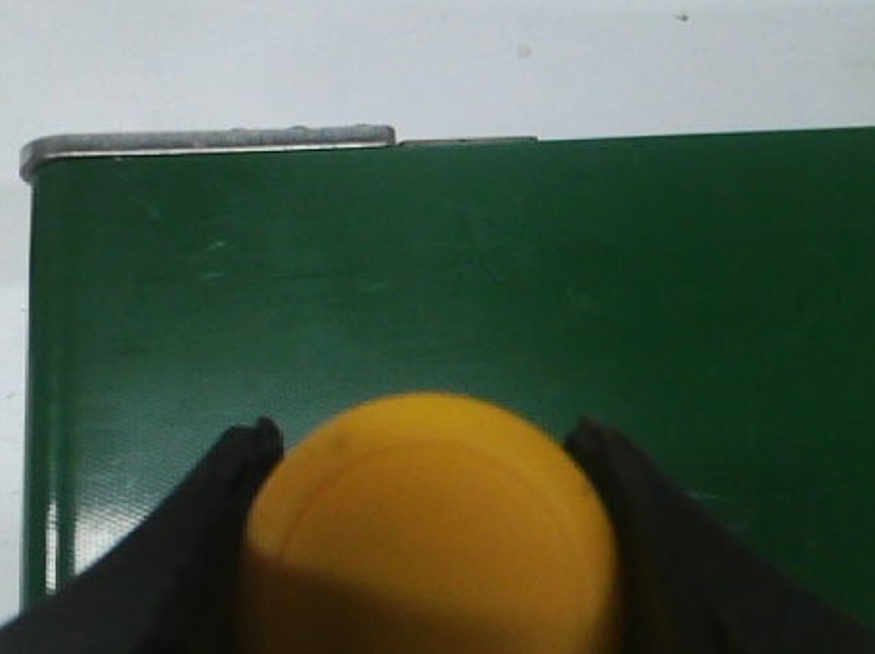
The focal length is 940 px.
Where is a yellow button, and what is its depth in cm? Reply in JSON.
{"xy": [429, 610], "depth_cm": 9.7}
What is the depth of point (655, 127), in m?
0.297
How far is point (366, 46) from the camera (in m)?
0.295
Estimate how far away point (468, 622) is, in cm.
9.6
